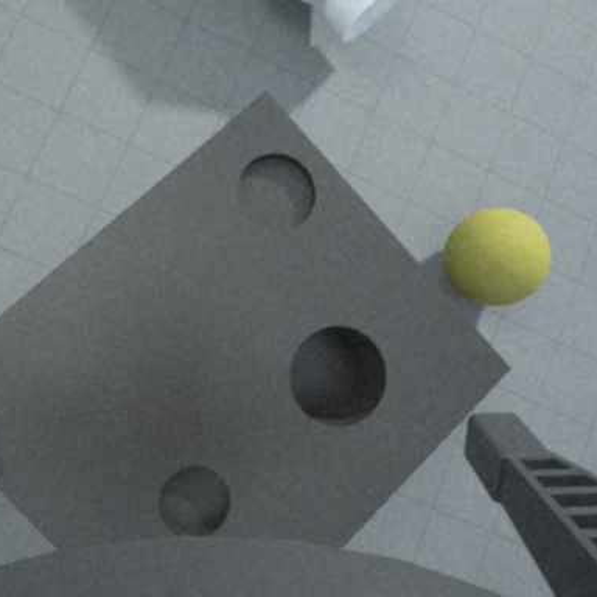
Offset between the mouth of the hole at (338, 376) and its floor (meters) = 0.030
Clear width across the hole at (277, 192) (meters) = 0.026
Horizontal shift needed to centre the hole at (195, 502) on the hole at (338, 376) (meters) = 0.060
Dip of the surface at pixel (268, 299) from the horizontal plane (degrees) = 0
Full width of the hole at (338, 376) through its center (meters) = 0.033
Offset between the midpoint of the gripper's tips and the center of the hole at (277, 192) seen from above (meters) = 0.072
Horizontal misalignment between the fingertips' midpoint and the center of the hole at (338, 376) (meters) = 0.042
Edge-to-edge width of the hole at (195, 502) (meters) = 0.022
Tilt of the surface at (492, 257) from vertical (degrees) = 53
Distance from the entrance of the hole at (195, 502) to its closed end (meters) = 0.008
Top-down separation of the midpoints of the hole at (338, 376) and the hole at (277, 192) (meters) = 0.063
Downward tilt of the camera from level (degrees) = 76
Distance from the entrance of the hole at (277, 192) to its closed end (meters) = 0.005
